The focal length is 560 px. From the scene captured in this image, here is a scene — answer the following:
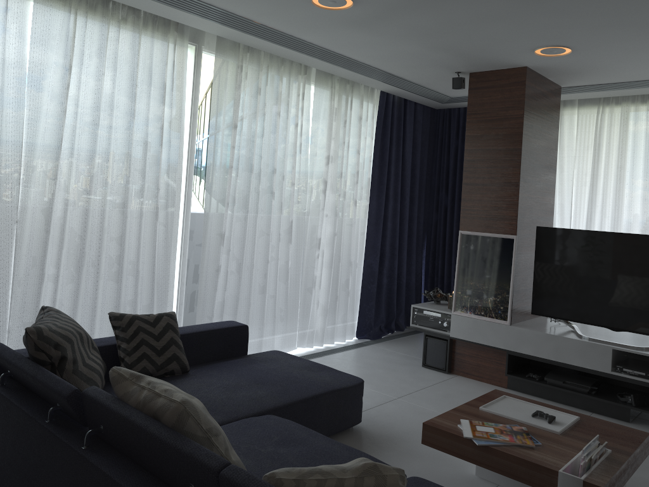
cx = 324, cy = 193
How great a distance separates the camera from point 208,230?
4.30 m

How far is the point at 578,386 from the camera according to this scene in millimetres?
4024

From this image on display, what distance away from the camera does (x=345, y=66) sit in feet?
15.9

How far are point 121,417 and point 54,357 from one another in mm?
707

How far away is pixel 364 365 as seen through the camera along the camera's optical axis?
188 inches

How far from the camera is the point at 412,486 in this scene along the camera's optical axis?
6.98 feet

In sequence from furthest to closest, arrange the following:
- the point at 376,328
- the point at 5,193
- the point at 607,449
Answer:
the point at 376,328, the point at 5,193, the point at 607,449

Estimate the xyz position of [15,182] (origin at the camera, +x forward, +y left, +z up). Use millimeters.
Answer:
(3272, 1806, 65)

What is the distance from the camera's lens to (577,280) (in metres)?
4.24

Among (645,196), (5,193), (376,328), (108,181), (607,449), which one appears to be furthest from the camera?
(376,328)

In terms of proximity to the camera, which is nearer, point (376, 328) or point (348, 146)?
point (348, 146)

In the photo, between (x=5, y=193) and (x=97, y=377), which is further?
(x=5, y=193)

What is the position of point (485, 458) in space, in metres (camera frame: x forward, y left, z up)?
(2.46, -0.71, -1.16)

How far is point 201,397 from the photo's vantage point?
2.81 meters

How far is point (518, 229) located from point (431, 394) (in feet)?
4.75

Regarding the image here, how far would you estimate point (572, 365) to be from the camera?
159 inches

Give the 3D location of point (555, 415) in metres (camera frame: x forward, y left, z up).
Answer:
(2.89, -1.19, -1.14)

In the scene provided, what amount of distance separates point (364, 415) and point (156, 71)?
2.73m

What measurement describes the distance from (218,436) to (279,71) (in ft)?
11.0

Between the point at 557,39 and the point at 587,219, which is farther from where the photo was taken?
the point at 587,219

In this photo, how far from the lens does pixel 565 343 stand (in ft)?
13.4

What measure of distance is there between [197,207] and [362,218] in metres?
1.90

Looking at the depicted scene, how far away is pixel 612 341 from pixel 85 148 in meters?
3.88
